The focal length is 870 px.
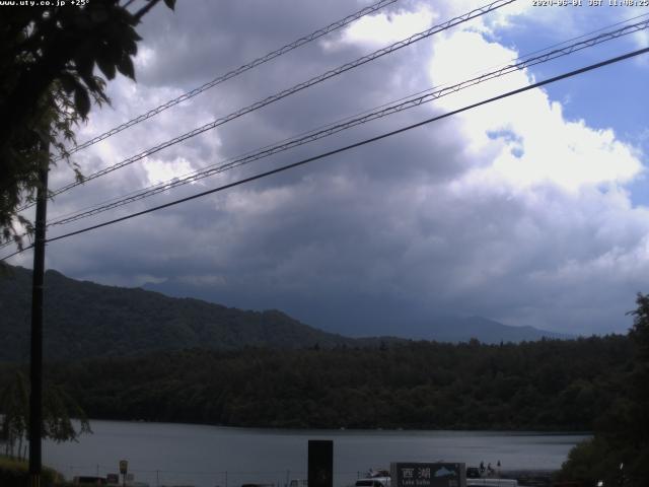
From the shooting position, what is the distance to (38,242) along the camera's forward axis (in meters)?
21.8

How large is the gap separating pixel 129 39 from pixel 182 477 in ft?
245

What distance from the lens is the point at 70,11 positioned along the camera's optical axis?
7.09 meters

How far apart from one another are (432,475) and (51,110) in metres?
15.0

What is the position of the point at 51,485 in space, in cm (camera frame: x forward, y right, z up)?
(2559, -806, -713)

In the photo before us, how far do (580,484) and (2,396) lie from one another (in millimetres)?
27476

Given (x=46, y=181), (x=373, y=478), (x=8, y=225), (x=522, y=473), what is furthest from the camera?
(x=522, y=473)

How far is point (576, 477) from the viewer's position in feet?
159

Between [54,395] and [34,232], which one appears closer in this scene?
[34,232]

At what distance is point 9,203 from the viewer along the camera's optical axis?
484 inches

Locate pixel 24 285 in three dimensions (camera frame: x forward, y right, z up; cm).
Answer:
(7262, -2508, -352)

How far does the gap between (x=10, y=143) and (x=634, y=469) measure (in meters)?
29.3

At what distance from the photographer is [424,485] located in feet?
76.0

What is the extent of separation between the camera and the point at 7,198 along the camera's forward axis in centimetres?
1246

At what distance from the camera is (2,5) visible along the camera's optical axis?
7.75m

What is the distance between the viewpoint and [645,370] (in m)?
34.8

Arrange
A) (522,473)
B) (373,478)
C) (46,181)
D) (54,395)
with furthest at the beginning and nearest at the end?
(522,473), (373,478), (54,395), (46,181)

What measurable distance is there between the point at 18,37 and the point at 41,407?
14.0 metres

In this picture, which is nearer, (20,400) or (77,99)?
(77,99)

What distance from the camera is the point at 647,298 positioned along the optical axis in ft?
119

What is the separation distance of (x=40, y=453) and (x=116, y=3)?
16.6 metres

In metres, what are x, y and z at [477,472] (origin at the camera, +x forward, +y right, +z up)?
(62.75, 11.04, -16.54)
